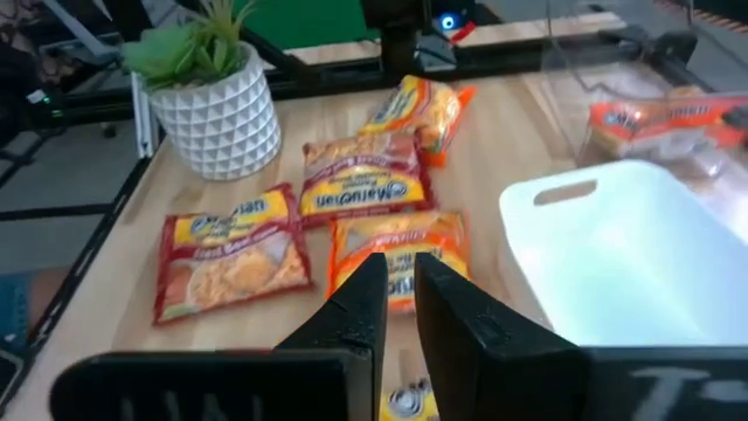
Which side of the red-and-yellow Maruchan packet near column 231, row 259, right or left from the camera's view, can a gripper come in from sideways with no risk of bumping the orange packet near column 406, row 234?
left
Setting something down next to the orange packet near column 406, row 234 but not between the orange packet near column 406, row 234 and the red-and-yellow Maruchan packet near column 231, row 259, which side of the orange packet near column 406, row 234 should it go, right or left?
right
